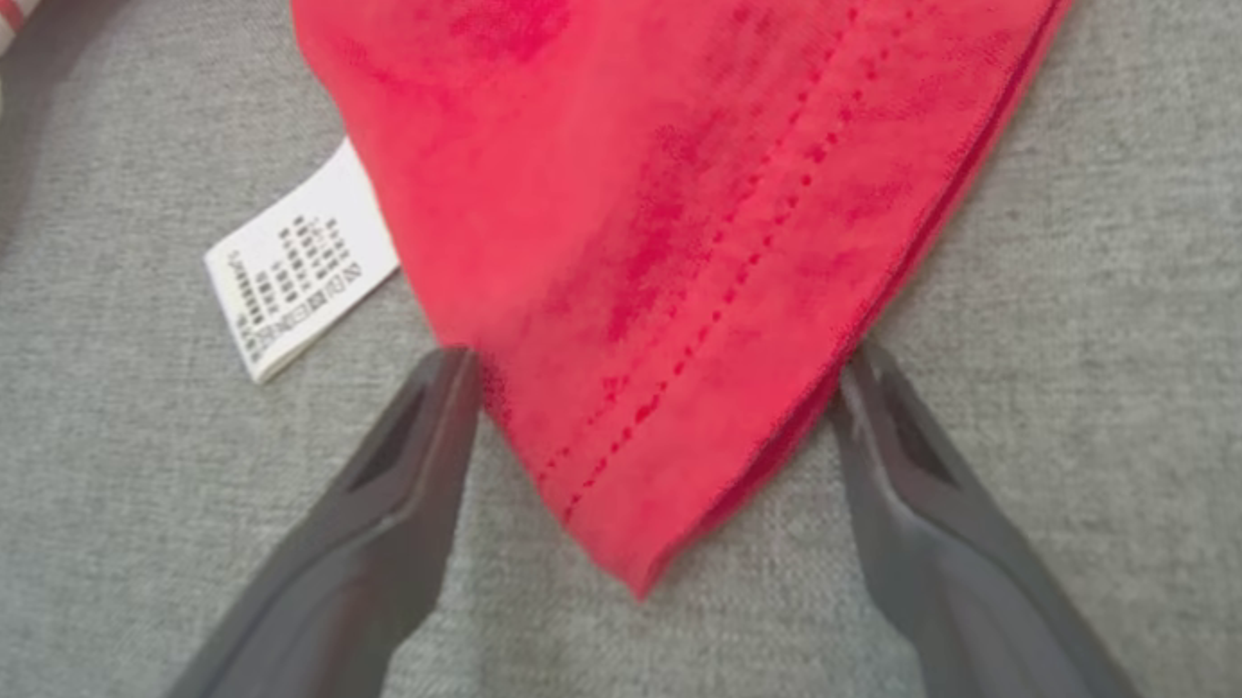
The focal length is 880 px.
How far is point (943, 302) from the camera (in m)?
0.098
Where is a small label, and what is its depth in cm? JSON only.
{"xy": [304, 259], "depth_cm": 13.1}
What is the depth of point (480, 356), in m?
0.109
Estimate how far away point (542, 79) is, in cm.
12.7
